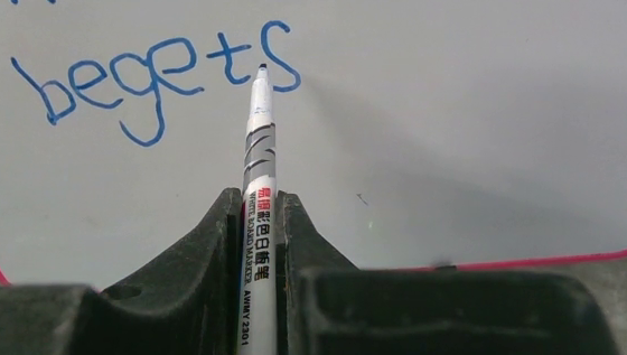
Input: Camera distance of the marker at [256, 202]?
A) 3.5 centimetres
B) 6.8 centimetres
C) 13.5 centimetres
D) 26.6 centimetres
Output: C
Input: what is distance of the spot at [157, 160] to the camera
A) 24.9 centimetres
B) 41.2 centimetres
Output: A
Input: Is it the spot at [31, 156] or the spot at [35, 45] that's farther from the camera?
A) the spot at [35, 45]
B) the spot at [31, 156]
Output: B
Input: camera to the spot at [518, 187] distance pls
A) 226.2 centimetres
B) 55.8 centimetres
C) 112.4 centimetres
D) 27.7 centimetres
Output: D
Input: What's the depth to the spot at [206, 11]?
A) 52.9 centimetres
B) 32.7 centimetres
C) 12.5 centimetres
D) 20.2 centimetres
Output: D
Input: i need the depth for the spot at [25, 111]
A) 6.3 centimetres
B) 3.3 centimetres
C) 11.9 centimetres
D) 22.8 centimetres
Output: D
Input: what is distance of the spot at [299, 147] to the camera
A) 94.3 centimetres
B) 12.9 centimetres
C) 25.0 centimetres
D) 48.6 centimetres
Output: C
